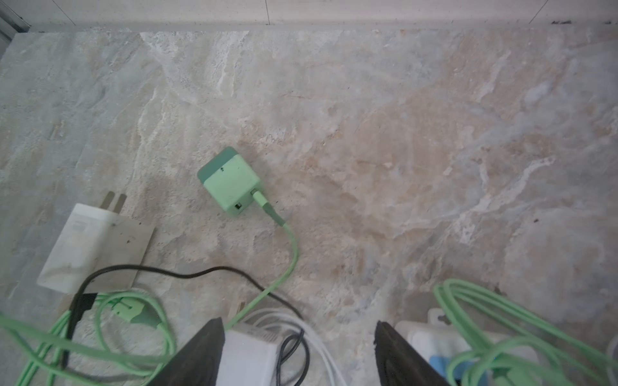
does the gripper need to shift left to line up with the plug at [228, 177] yes
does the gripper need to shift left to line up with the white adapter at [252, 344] yes
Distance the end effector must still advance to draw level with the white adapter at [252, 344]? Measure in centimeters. 3 centimeters forward.
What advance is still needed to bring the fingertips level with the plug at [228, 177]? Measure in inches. About 5 inches, forward only.
